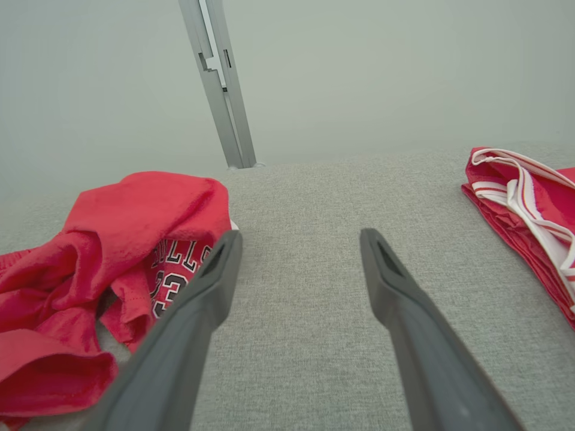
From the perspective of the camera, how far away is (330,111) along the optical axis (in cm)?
68.0

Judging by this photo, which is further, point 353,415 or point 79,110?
point 79,110

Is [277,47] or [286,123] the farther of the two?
[286,123]

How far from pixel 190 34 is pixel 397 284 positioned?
0.697 meters

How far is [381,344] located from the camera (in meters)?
0.186

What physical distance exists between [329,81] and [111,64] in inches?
19.01

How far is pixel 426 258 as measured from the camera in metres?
0.237

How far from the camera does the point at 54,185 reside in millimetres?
833

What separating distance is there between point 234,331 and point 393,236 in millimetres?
155

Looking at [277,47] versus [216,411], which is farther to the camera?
[277,47]

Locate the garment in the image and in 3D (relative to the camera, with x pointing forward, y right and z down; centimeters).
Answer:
[86,252], at (19.9, -13.7, 2.5)

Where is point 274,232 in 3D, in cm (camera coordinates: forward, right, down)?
(28.7, -1.3, 1.7)

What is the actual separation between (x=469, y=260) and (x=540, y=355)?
0.078 metres

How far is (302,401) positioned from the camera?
0.167m

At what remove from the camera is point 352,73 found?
63.2 centimetres

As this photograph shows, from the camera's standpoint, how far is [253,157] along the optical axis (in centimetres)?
76.1

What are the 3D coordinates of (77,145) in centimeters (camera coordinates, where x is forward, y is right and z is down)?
(76.0, -54.8, -18.2)

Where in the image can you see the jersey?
(565, 227)

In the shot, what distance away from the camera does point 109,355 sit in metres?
0.177
